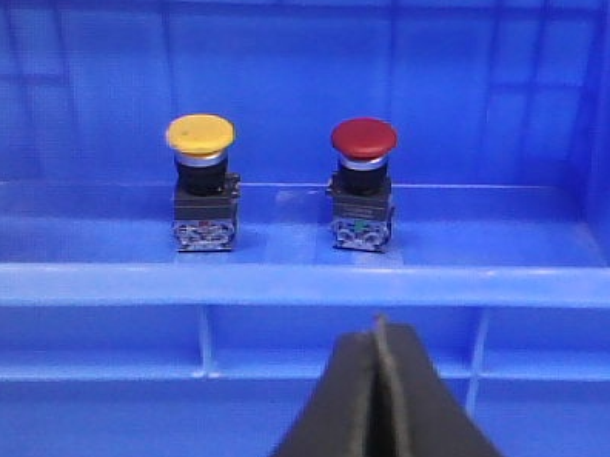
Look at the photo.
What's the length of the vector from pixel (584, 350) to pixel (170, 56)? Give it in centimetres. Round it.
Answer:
33 cm
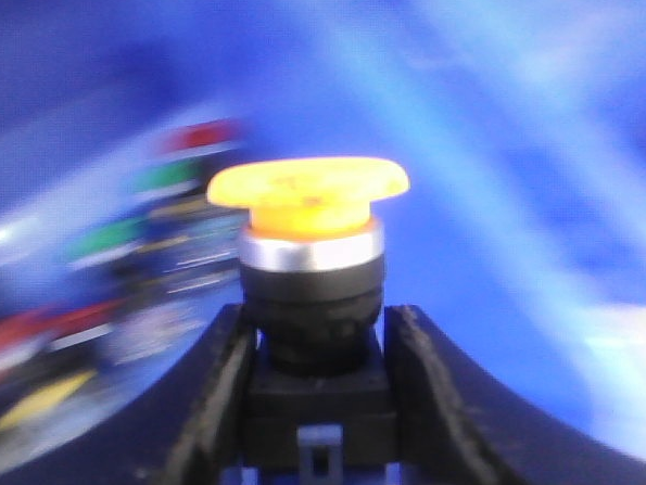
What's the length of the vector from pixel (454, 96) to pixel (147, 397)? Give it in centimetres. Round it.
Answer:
18 cm
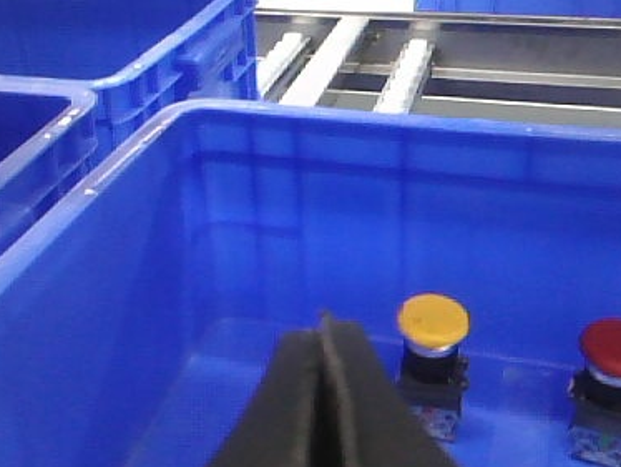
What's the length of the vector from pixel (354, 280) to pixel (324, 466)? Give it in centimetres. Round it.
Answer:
38 cm
